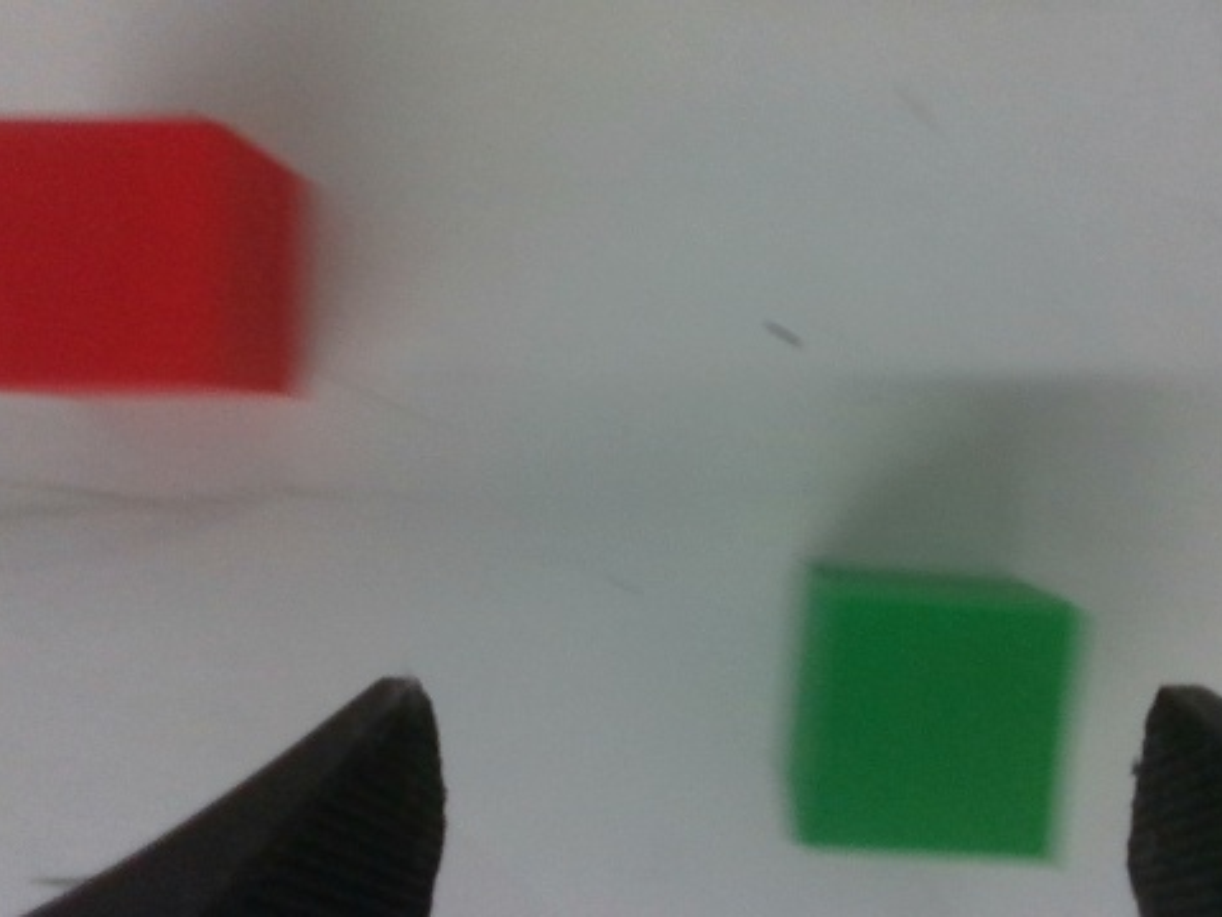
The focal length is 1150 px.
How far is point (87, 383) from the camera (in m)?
0.20
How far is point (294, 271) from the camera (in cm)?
25.2
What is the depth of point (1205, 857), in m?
0.10
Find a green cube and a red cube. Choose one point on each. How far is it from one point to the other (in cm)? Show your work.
Green cube: at (938, 650), depth: about 21.7 cm
Red cube: at (128, 240), depth: about 19.4 cm
Gap in the image plane: about 15.8 cm
Depth gap = 21.7 - 19.4 = 2.3 cm
Straight-line distance = sqrt(gap in the image plane^2 + depth gap^2) = sqrt(15.8^2 + 2.3^2) = 16.0 cm
